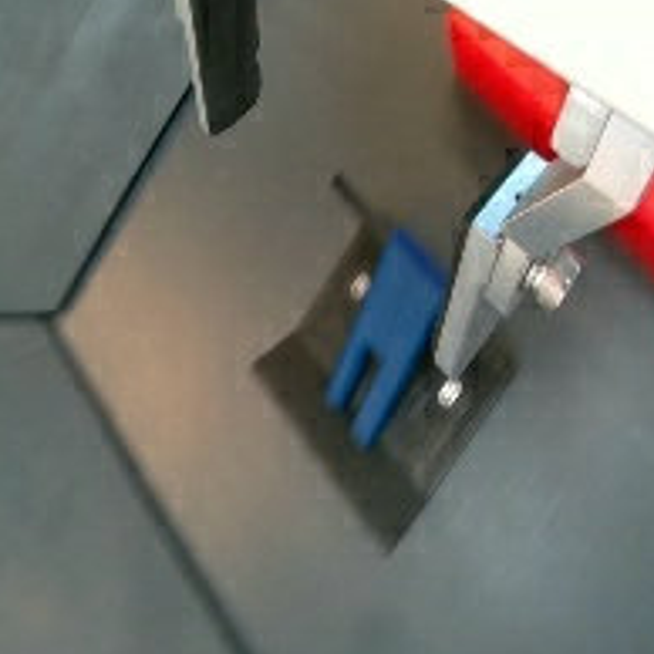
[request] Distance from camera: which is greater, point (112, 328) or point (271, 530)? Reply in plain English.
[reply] Point (112, 328) is farther.
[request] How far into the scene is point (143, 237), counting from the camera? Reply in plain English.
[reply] About 16.3 inches from the camera.
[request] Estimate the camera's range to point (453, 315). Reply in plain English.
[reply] Close to 4.7 inches.
